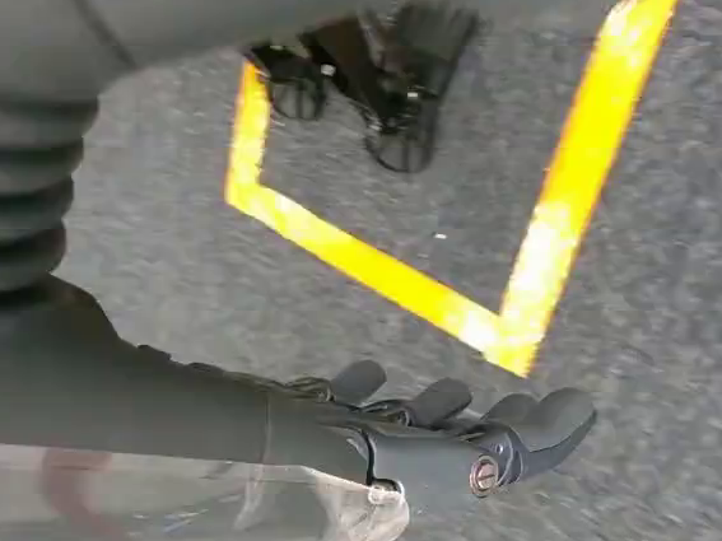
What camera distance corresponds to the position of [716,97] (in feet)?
1.539

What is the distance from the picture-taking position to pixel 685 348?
51.7 centimetres

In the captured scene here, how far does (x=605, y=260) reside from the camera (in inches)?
21.73

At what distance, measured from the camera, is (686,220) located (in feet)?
1.637

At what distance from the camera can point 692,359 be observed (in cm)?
51.5

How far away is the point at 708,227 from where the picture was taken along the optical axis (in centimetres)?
48.8

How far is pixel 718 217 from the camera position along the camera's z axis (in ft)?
1.582

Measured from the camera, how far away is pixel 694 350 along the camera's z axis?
0.512m
